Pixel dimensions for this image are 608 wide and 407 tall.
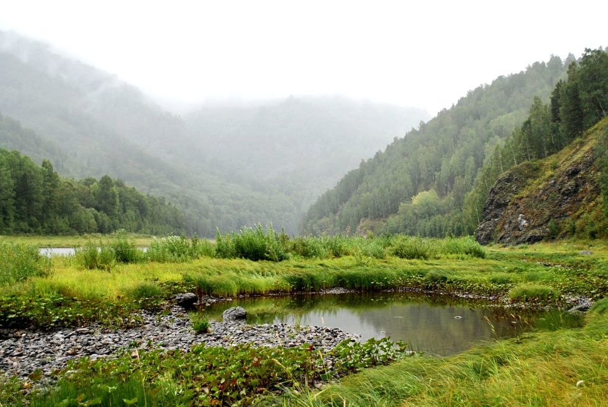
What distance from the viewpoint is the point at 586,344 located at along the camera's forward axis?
21.4 ft

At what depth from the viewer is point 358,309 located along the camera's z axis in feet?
56.4

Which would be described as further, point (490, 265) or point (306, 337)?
point (490, 265)

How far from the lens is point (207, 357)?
7.43m

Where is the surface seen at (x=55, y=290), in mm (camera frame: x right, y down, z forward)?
(-8113, 2890, 13335)

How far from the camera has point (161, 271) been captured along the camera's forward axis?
62.5ft

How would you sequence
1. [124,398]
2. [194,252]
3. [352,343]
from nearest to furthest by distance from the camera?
[124,398]
[352,343]
[194,252]

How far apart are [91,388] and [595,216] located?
61174mm

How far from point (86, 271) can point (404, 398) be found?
16.2 meters

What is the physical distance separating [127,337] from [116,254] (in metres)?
12.8

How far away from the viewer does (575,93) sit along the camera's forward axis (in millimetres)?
73410

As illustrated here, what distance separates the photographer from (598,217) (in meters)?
50.7

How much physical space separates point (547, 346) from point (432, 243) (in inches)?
1209

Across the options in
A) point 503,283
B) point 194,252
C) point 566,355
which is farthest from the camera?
point 194,252

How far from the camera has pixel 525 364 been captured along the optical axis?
5.86m

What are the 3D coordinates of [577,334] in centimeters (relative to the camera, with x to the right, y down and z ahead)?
(554, 265, 791)

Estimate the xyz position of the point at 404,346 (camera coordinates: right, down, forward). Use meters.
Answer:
(2.30, 3.28, 9.05)

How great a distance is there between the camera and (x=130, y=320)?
39.6 feet

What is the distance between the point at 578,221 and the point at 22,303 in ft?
203

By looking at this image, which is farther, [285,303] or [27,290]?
[285,303]

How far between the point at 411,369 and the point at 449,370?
65 centimetres

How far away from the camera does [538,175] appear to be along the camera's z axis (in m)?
71.1

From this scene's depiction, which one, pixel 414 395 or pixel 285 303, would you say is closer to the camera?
pixel 414 395
